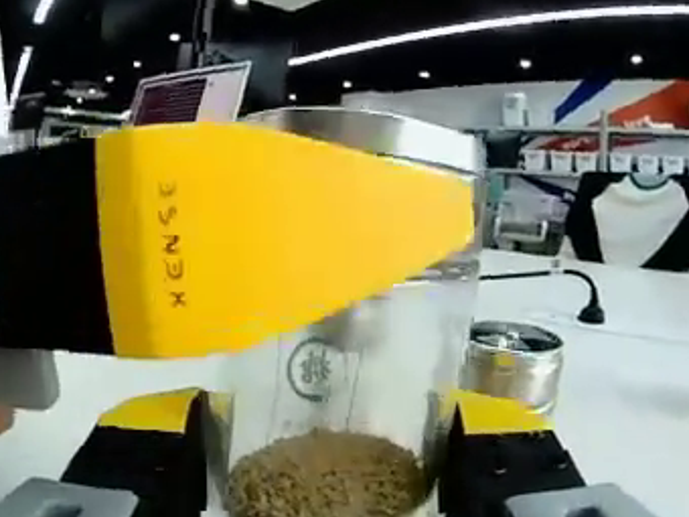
Q: Of point x=621, y=159 and point x=163, y=449, which sits deeper in the scene?
A. point x=163, y=449
B. point x=621, y=159
A: B. point x=621, y=159
Q: How far is it from point x=621, y=159 over to point x=163, y=449?
A. 35.9 ft
B. 16.9 ft
A: B. 16.9 ft
Q: please estimate depth for point x=651, y=31
A. 10.8 ft
B. 20.3 ft
C. 38.3 ft
D. 72.2 ft
A: A. 10.8 ft
